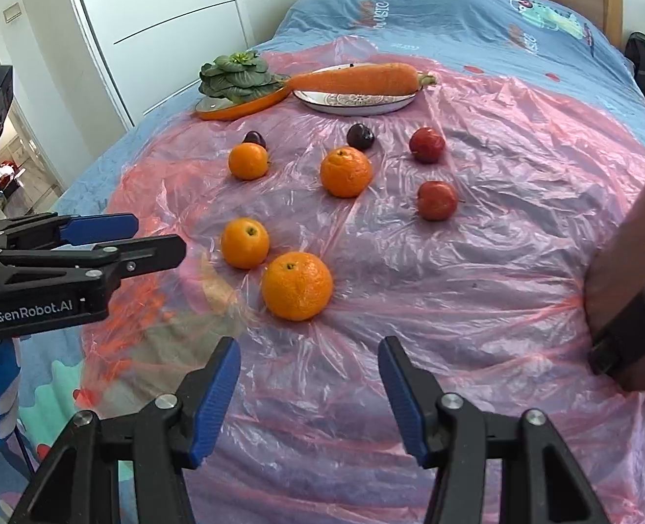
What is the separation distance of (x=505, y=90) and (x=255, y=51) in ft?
1.35

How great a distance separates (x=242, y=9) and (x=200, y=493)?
156.1 cm

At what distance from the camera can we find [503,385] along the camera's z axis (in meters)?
0.13

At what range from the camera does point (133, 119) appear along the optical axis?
31.38 inches

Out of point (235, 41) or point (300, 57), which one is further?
point (235, 41)

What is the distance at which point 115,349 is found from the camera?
189 millimetres

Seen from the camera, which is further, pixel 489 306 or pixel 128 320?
pixel 128 320

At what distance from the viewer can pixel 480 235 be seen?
198mm

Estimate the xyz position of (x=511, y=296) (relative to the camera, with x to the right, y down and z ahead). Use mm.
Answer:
(123, 22, 167)

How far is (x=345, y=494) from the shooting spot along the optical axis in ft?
0.38

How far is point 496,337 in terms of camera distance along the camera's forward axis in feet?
0.50

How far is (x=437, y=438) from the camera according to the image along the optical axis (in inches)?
2.59

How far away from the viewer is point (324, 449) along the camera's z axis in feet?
0.44

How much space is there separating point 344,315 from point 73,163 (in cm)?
159.5

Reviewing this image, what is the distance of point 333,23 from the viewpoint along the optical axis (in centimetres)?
83.4

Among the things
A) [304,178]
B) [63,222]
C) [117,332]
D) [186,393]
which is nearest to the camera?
[186,393]

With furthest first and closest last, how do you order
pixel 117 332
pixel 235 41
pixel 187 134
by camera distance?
pixel 235 41 > pixel 187 134 > pixel 117 332

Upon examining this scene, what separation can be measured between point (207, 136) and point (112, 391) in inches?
12.59

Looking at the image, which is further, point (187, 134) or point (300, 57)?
point (300, 57)

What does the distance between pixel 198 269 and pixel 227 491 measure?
16.2 centimetres

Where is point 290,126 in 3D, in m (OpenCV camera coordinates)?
(-0.037, -0.164, 0.337)

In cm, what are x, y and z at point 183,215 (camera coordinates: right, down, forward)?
(-13.1, -4.4, 26.2)

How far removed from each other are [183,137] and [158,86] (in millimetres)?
749
